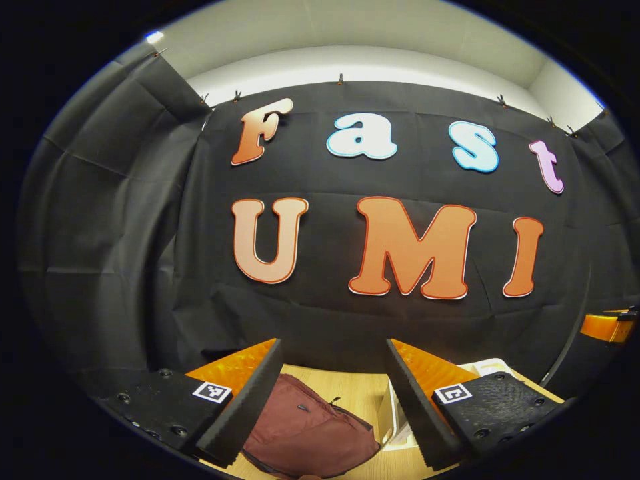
[request] The spot at (219, 224) — depth? Tell me briefly.
[reply] Somewhere near 0.743 metres.
[request] The spot at (352, 375) — depth? Tell me briefly.
[reply] Somewhere near 0.644 metres.
[request] The spot at (375, 292) — depth? Tell me briefly.
[reply] Somewhere near 0.611 metres.
[request] The spot at (419, 96) — depth? Tell me briefly.
[reply] Somewhere near 0.619 metres.
[request] The spot at (179, 227) — depth? Tell me briefly.
[reply] Somewhere near 0.697 metres.
[request] The spot at (235, 158) — depth? Tell me briefly.
[reply] Somewhere near 0.737 metres.
[request] Find out if the spot at (491, 270) is farther than 0.2 metres from the camera
(Y/N)
[reply] Y
[request] Work out how far the spot at (375, 292) is from the spot at (491, 270). Tell me briefly.
[reply] ~0.400 metres
